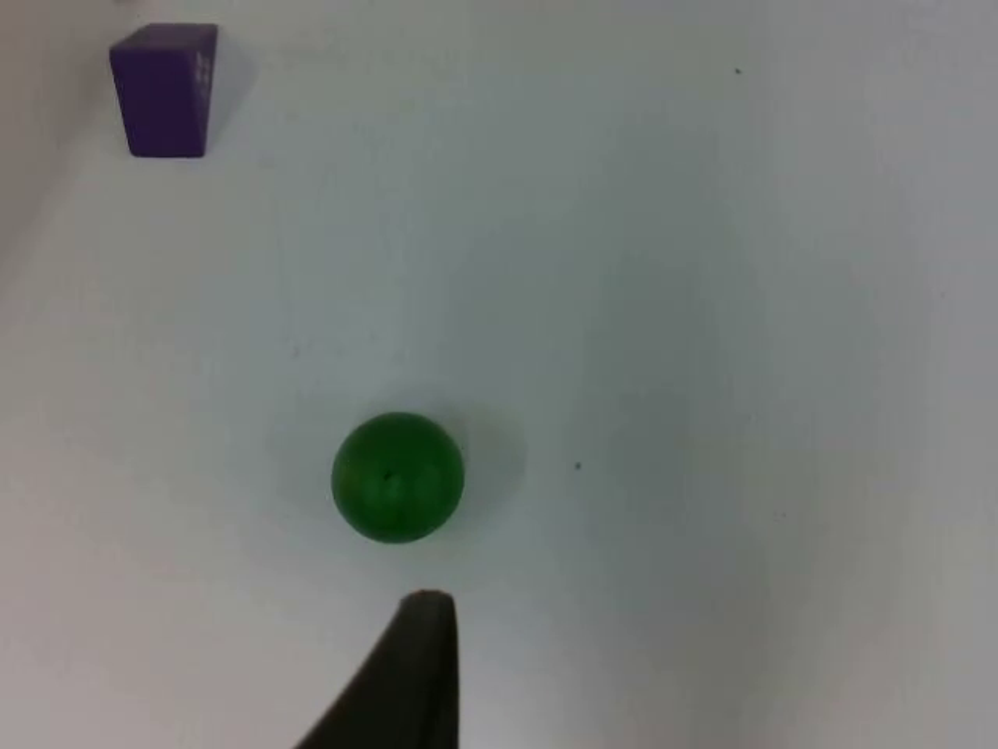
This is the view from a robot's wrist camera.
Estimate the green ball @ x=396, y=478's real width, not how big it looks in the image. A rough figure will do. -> around 4 centimeters
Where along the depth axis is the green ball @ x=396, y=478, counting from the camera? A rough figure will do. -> around 31 centimeters
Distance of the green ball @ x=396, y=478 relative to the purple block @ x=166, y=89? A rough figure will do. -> around 18 centimeters
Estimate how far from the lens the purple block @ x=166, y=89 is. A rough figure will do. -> around 36 centimeters
